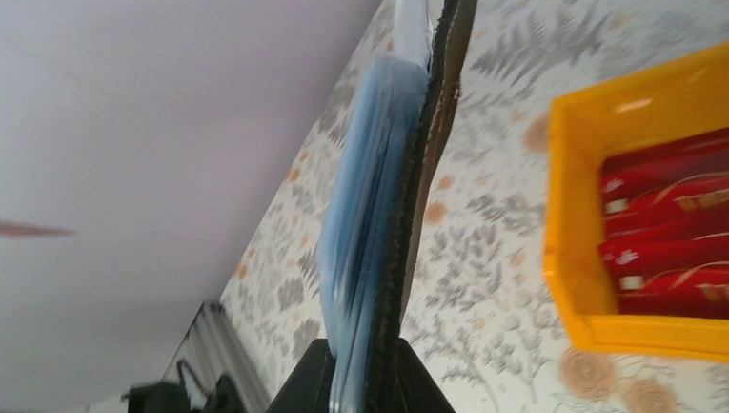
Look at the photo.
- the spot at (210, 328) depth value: 75.4 centimetres
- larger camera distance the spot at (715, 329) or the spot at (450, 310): the spot at (450, 310)
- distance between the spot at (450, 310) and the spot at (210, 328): 52.9 centimetres
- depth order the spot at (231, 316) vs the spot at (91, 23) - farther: the spot at (231, 316)
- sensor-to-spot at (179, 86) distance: 67.8 centimetres
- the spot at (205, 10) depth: 66.6 centimetres
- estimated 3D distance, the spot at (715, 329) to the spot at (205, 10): 74.2 centimetres
